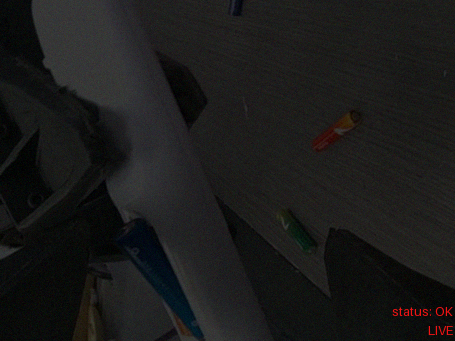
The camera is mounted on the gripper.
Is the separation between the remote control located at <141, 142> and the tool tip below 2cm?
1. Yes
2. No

2

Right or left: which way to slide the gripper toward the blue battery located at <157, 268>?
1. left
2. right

1

